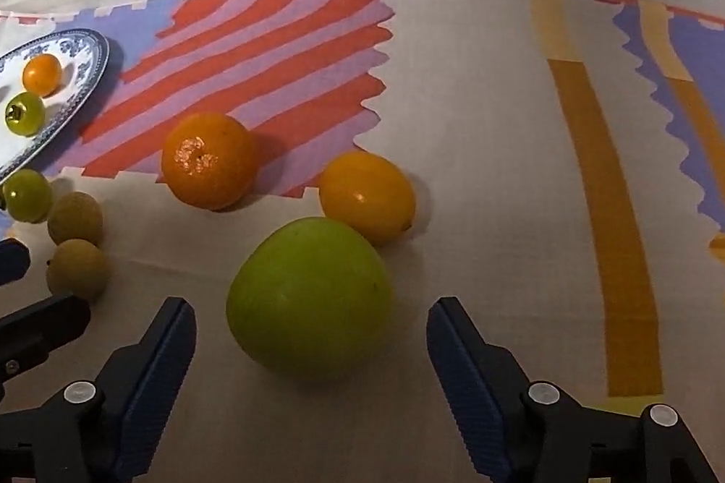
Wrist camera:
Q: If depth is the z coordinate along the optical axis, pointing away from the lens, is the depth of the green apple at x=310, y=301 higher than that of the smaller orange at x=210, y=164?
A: no
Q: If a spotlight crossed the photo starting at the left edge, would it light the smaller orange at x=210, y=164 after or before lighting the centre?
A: before
